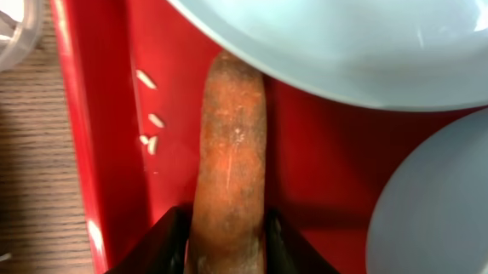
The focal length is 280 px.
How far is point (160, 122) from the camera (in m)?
0.092
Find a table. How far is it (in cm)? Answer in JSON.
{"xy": [13, 180], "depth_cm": 9.5}
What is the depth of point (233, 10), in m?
0.083
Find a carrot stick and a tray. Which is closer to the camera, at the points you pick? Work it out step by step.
Carrot stick: at (233, 146), depth ≈ 7.6 cm
Tray: at (312, 156), depth ≈ 9.7 cm
Depths: 7.6 < 9.7
Closer: carrot stick
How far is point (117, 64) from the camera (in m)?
0.084
